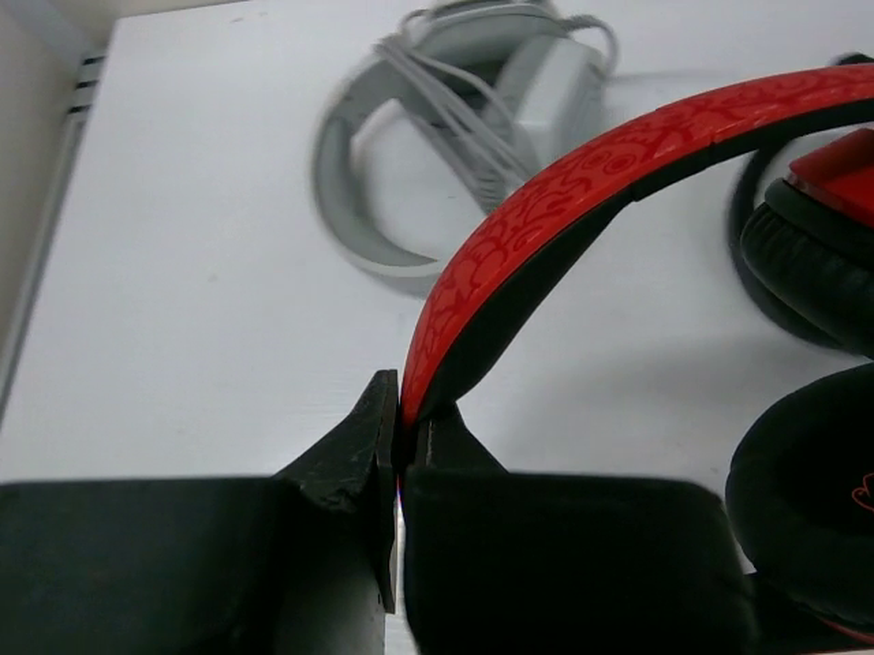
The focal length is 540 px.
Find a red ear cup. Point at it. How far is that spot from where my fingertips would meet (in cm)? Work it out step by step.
Where the fingertips would meet: at (415, 392), depth ≈ 14.9 cm
Red ear cup: at (799, 490), depth ≈ 15.3 cm
Ahead = object depth − fingertip depth = 15.3 − 14.9 = 0.4 cm
Right of the fingertips ≈ 11.1 cm
Down from the fingertips ≈ 2.9 cm
Total distance = √(ahead² + right² + down²) = √(0.4² + 11.1² + 2.9²) = 11.5 cm
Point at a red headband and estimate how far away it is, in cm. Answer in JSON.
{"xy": [669, 143], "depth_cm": 8.7}
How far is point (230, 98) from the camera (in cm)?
45.9
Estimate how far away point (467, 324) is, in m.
0.099
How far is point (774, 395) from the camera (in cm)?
31.3
